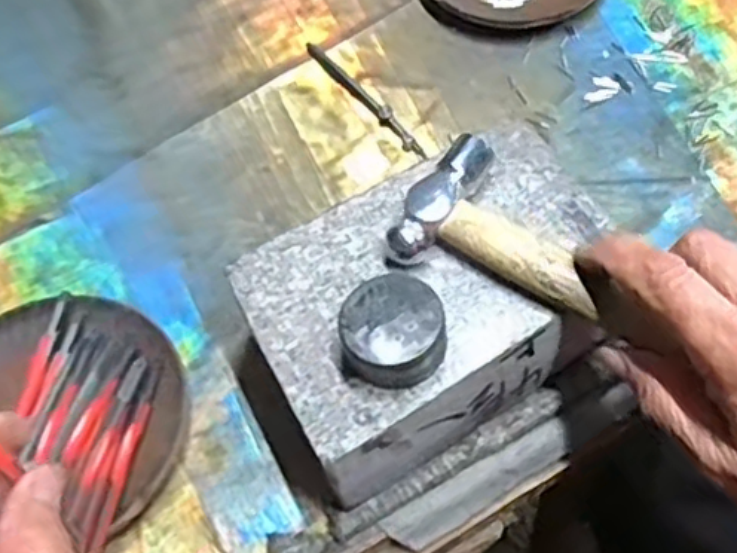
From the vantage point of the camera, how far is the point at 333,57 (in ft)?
1.55

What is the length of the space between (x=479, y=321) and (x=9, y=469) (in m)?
0.16

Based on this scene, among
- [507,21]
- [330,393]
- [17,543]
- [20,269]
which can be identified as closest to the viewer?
[17,543]

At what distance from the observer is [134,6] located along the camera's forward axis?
1.723 feet

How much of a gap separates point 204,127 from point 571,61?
20.9cm

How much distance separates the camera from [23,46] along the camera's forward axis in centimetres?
51.6

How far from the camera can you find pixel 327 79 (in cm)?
46.4

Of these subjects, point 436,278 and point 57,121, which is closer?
point 436,278

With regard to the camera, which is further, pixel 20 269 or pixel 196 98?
pixel 196 98

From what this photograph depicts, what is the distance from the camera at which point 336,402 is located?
0.31 meters

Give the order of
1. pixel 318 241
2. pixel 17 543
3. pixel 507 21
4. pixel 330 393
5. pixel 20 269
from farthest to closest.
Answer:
1. pixel 507 21
2. pixel 20 269
3. pixel 318 241
4. pixel 330 393
5. pixel 17 543

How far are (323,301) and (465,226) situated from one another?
63mm

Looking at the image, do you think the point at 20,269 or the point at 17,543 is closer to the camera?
the point at 17,543

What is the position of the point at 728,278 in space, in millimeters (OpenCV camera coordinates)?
(122, 1, 267)

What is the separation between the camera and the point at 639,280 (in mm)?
268

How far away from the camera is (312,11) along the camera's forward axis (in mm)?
492

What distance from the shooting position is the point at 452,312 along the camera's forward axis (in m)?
0.32

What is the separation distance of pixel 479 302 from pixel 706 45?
0.25m

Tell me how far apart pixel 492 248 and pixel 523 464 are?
0.326 ft

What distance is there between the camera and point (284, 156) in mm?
446

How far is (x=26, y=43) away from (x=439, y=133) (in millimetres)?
258

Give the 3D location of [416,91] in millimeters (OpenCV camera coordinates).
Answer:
(27, -103, 457)

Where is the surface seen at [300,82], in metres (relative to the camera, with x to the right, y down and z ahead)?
(-0.037, -0.108, 0.467)
